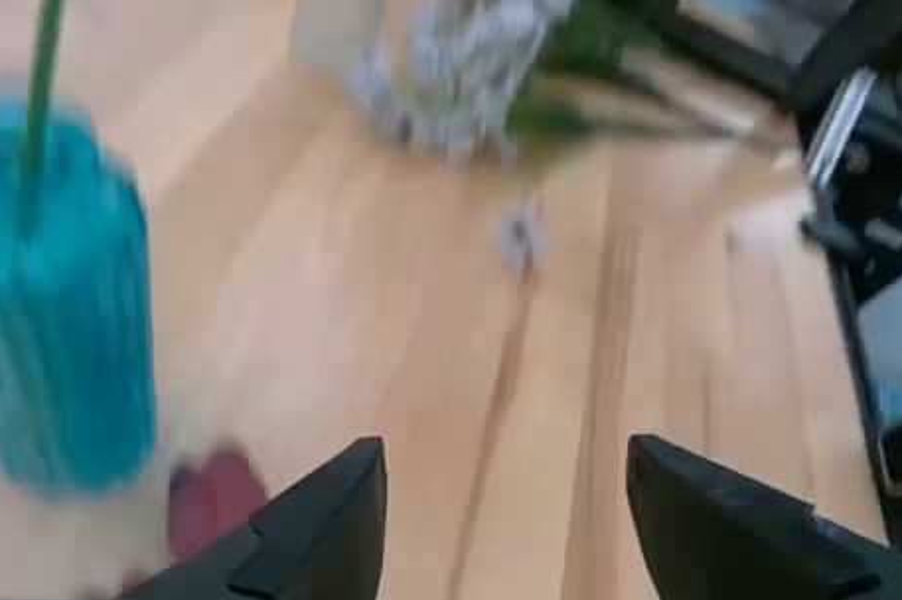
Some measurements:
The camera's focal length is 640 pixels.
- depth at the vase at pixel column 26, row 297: 14.2cm.
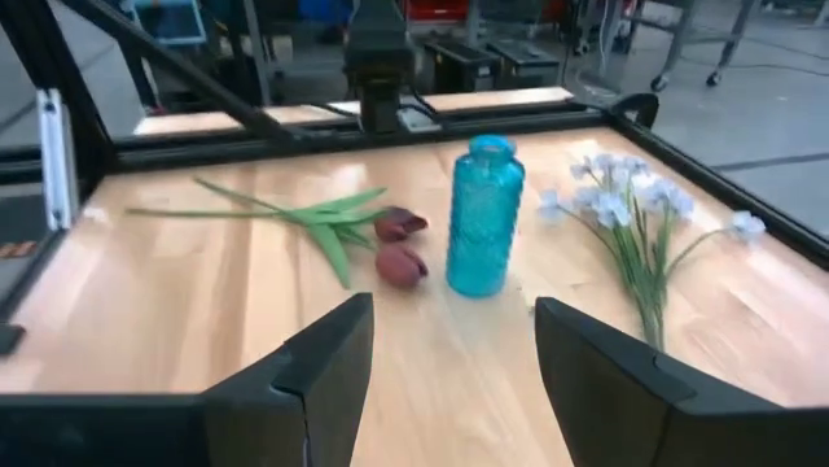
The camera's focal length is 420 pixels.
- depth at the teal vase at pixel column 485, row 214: 31.5cm.
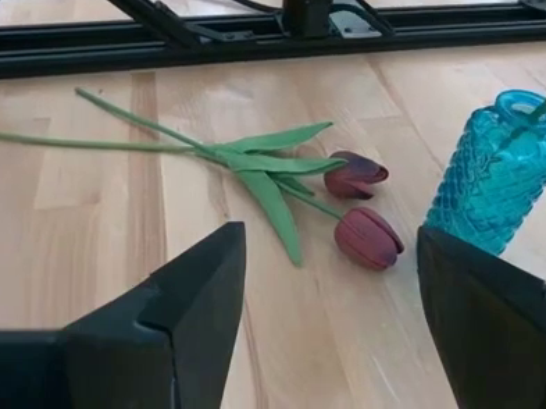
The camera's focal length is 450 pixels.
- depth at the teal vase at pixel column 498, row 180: 24.8cm.
